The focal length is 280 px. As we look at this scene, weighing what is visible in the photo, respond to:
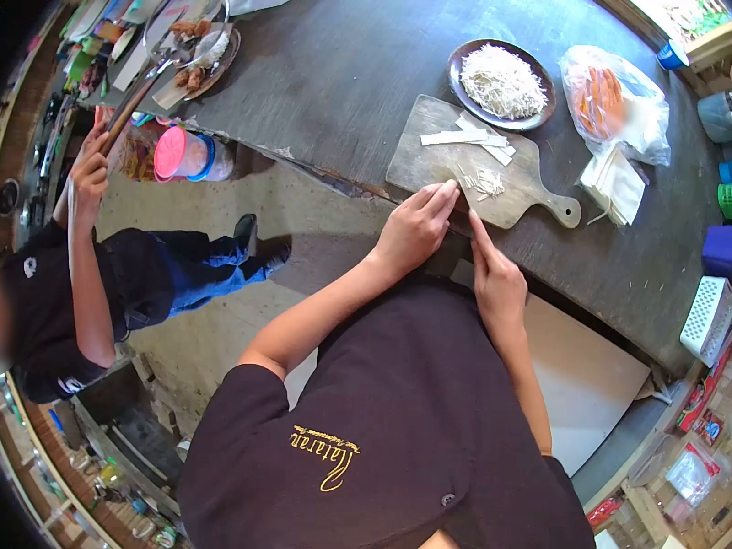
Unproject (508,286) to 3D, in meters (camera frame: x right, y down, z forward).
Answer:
(0.182, 0.015, 0.331)

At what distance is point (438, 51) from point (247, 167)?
1383mm

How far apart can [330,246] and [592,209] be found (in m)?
1.245

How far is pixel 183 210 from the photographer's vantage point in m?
1.626

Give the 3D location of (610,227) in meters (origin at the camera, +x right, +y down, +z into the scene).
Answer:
(0.438, -0.091, 0.361)

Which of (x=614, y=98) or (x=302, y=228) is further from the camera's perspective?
(x=302, y=228)

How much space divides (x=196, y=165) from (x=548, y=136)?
1.552m

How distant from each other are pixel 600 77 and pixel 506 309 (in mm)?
449

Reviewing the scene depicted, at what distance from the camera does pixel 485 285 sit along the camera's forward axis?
0.349m

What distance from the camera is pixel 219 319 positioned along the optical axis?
5.353 ft

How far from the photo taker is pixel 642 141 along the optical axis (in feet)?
0.804

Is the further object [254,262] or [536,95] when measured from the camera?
[254,262]

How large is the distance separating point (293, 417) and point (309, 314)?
0.535ft

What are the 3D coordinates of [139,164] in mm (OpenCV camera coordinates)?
(-1404, -672, 1198)

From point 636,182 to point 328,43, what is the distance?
616 millimetres

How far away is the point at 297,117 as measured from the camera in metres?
0.423

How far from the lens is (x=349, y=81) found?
0.399 metres

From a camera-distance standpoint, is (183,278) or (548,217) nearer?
(548,217)

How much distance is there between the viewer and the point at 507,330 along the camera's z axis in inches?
13.16

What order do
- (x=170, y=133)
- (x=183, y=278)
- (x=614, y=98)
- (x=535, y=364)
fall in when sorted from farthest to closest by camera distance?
(x=170, y=133) > (x=183, y=278) > (x=535, y=364) > (x=614, y=98)

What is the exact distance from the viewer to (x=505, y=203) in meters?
0.380

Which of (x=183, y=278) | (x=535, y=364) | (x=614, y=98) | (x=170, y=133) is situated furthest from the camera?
(x=170, y=133)

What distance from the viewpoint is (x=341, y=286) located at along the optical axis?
0.391 meters
